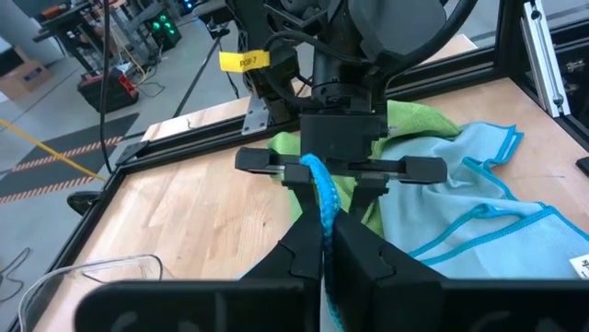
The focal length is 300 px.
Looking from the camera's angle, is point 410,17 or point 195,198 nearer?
point 410,17

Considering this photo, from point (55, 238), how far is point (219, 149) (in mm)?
2192

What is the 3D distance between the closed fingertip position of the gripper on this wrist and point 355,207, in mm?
154

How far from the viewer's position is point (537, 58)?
1.238ft

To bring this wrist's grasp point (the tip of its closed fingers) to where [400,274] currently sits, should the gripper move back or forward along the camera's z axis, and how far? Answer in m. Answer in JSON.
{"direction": "back", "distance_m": 0.050}

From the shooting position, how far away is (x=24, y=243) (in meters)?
2.13

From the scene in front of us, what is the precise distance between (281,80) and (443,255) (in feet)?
1.13

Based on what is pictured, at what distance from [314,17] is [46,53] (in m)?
6.97

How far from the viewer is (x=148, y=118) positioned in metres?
3.00

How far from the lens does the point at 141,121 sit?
3.00 metres

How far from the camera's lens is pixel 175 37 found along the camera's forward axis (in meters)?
4.65

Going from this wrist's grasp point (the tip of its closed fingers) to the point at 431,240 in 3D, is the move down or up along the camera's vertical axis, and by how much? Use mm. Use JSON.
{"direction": "down", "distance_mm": 55}

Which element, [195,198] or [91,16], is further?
[91,16]

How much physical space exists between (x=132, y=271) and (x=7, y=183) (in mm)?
3699

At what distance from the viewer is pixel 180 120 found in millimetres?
711

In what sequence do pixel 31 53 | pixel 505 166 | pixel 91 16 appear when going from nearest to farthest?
pixel 505 166
pixel 91 16
pixel 31 53

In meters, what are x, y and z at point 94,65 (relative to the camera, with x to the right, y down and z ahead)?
(-2.655, -1.348, 3.863)

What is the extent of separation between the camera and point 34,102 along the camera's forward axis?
4.82 m

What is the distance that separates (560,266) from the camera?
0.815ft

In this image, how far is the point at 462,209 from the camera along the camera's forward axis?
306mm

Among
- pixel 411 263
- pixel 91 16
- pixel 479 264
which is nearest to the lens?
pixel 411 263

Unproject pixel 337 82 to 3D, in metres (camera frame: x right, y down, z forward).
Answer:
(0.034, -0.072, 0.247)

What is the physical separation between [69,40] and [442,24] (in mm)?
4629

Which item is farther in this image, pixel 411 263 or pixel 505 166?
pixel 505 166

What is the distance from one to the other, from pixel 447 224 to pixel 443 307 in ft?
1.01

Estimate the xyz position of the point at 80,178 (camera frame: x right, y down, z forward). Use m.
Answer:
(-1.878, 0.082, 2.559)

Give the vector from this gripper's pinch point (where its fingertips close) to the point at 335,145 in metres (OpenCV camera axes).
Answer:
(0.018, -0.036, 0.106)
